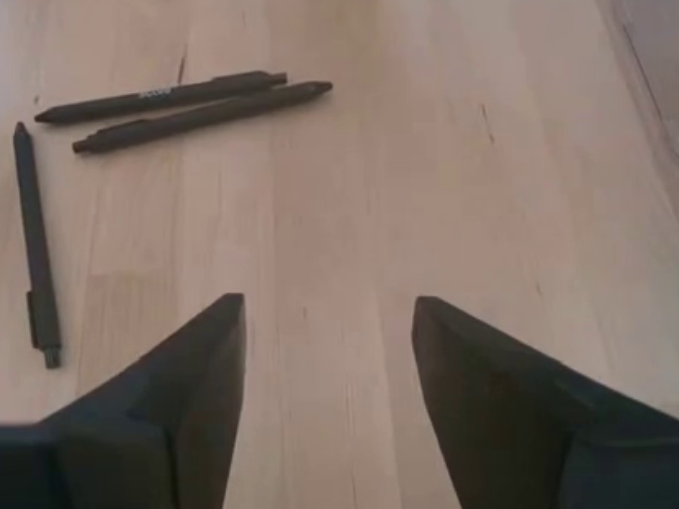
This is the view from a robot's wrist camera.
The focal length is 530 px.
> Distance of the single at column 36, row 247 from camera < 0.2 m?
No.
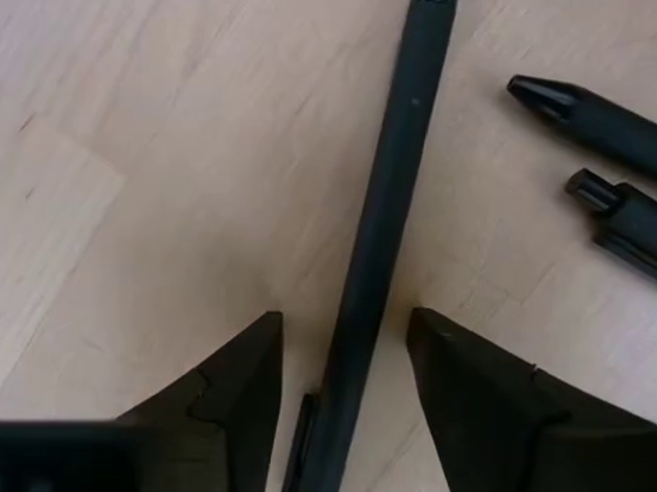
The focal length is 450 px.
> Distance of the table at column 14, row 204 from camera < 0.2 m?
Yes.
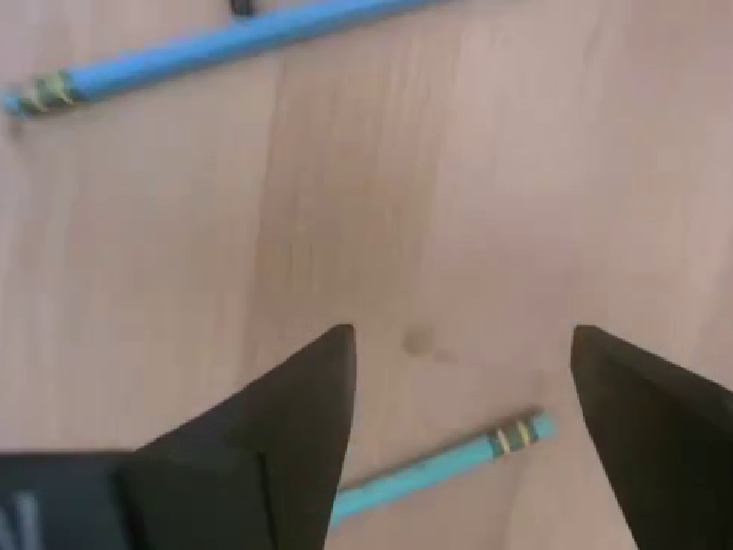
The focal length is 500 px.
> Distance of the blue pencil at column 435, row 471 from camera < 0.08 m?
No.
